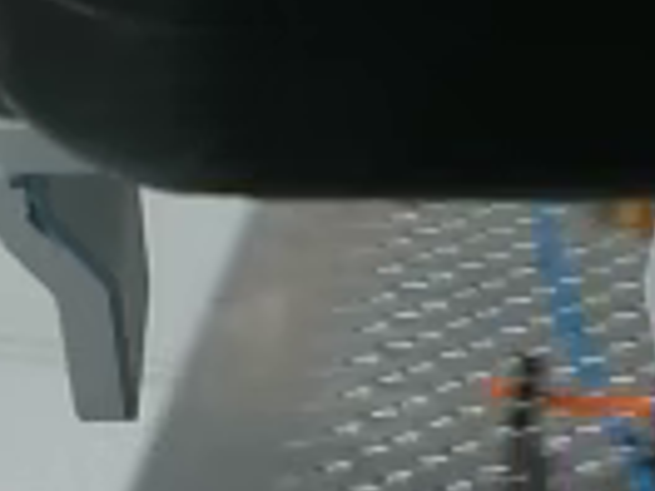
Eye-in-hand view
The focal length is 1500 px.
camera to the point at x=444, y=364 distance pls Depth: 0.546 m.
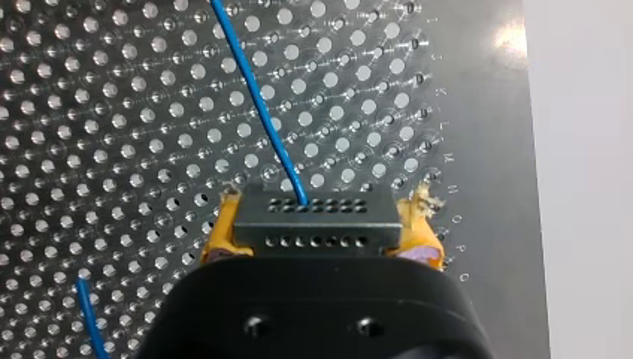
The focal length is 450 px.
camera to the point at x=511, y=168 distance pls Depth: 0.277 m.
